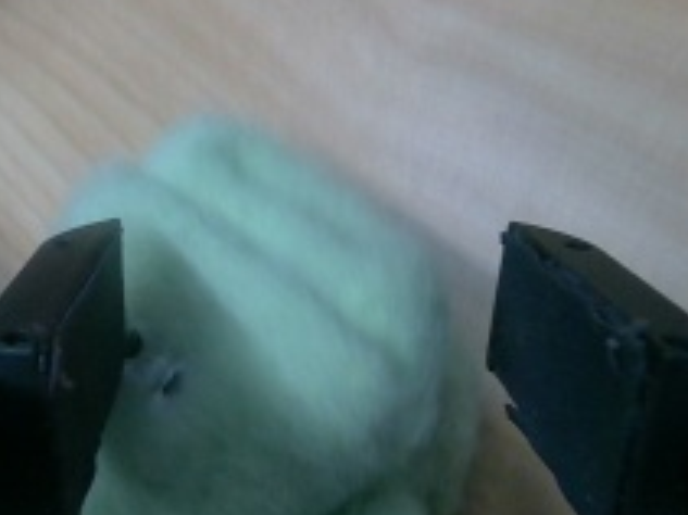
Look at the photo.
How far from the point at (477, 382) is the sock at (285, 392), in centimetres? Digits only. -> 3.2
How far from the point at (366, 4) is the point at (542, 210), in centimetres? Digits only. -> 6.9
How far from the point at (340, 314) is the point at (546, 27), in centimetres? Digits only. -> 8.8
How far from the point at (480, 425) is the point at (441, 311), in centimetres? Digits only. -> 1.9
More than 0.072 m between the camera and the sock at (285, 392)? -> Yes
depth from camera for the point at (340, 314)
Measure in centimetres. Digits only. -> 11.7
